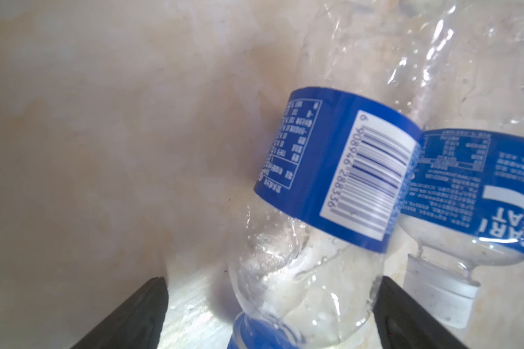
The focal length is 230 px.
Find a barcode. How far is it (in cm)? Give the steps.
Location: (360, 202)
Endpoints: (350, 229), (390, 123)
Size in pixels = √((390 - 350)² + (229 - 123)²) = 113 px
Real size ≈ 3.3 cm
Depth = focal length · real size / size in pixels = 230 · 3.3 / 113 = 6.7 cm
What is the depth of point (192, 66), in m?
0.098
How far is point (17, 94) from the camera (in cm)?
7.7
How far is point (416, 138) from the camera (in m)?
0.075
